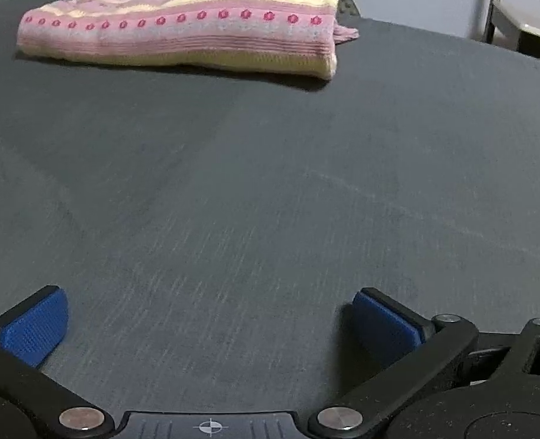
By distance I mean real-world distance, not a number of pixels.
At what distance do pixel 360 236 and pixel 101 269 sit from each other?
0.099 meters

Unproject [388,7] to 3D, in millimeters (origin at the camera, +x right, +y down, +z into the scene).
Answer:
(436, -725, 1396)

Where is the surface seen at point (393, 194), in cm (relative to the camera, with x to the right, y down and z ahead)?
(5.6, -1.1, 19.4)

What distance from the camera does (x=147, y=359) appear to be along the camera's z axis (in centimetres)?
12.6

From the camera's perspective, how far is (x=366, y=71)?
313 millimetres

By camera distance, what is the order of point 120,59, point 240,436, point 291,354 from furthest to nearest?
point 120,59, point 291,354, point 240,436

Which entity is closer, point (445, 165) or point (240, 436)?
point (240, 436)

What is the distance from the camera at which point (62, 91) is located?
0.873ft

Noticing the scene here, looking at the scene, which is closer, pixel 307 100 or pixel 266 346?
pixel 266 346

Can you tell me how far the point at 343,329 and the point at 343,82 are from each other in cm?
19.8

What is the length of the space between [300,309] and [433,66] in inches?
10.88

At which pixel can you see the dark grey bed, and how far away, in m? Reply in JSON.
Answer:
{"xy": [212, 178], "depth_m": 0.198}

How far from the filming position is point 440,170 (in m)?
0.213

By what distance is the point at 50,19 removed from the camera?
12.00 inches

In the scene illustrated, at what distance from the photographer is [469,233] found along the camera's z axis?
177 mm

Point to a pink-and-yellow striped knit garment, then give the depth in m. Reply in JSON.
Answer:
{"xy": [187, 17], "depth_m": 0.284}

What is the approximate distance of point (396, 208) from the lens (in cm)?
18.7

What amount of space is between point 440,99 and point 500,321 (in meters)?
0.190

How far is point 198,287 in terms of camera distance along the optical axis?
149 mm
